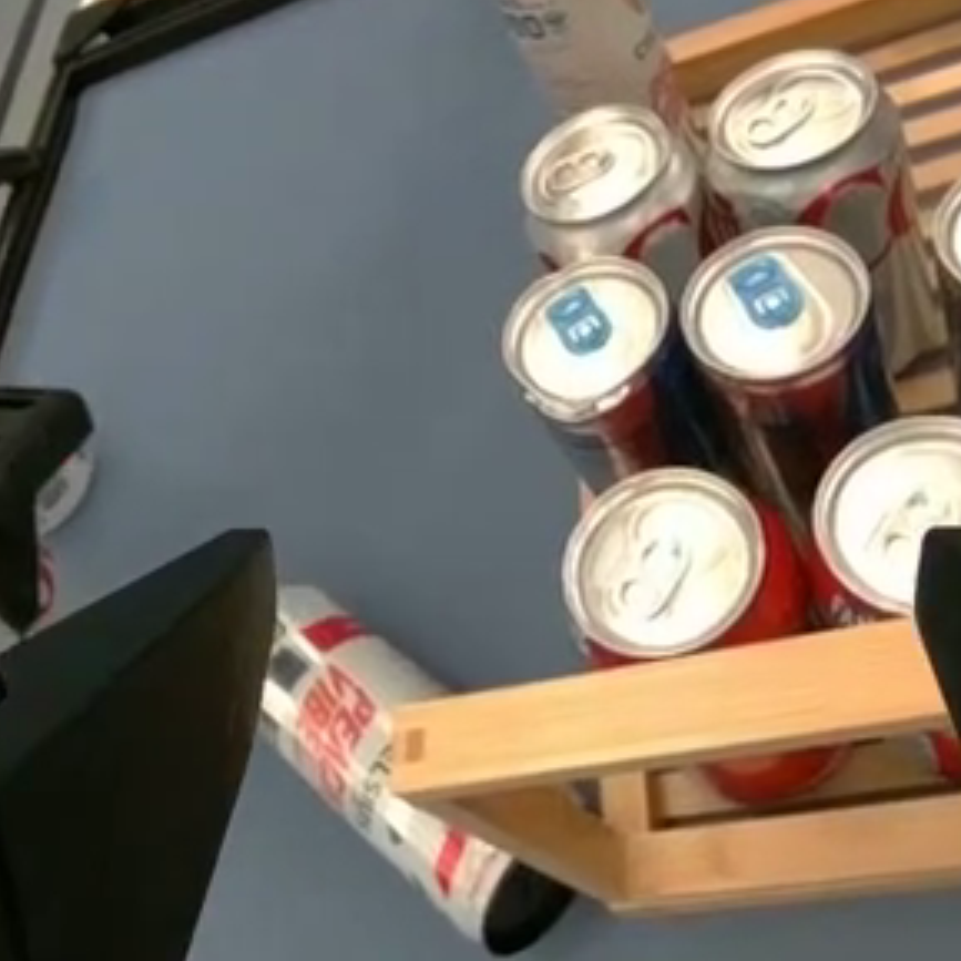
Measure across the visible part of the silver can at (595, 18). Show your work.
Physical size ≈ 5.1 cm
Edges: (520, 46), (644, 0)
Size in the image = √((644 - 520)² + (46 - 0)²) = 132 px
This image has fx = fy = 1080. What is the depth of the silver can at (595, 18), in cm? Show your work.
Depth = focal length × physical size / size in the image = 1080 × 5.1 / 132 = 41.7 cm
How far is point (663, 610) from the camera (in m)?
0.271
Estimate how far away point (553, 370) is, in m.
0.317
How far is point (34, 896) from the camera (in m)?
0.063
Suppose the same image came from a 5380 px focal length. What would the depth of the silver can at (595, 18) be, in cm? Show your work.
Depth = focal length × physical size / size in the image = 5380 × 5.1 / 132 = 207.9 cm
